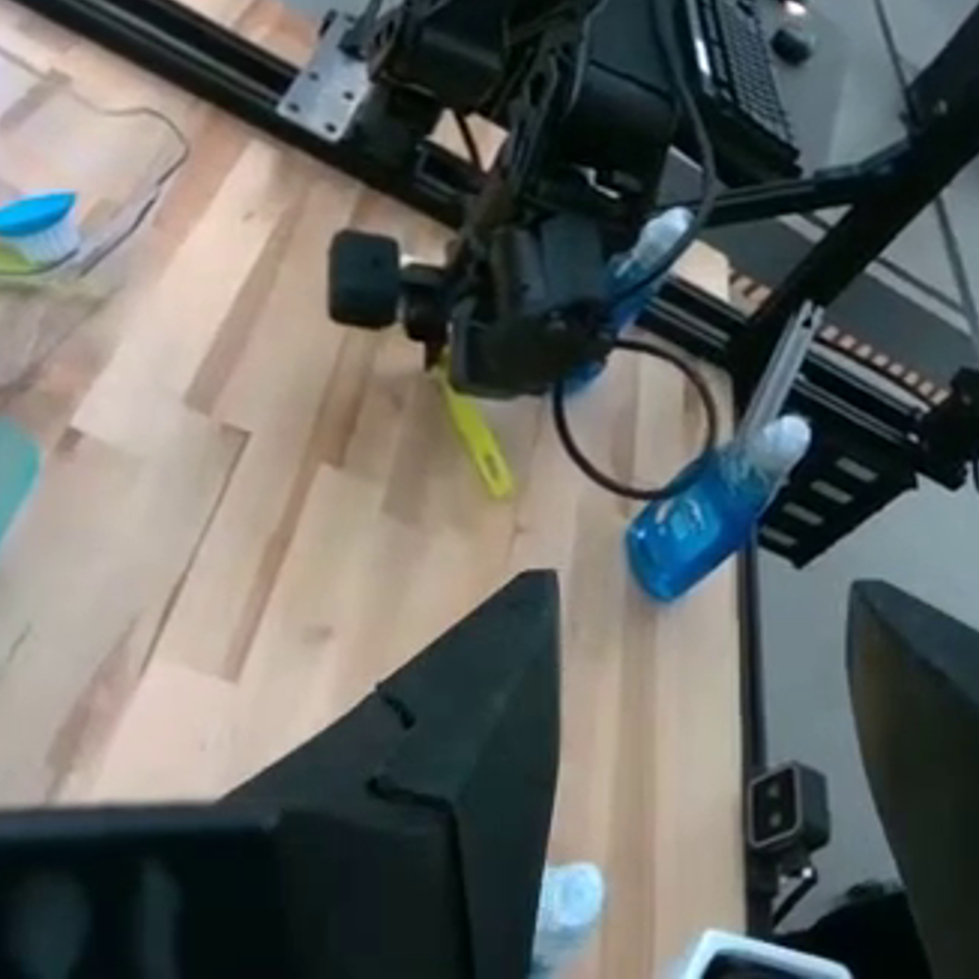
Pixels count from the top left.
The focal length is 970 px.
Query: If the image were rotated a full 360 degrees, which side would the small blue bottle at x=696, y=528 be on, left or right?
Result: right
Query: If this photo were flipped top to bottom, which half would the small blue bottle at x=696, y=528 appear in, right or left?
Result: right
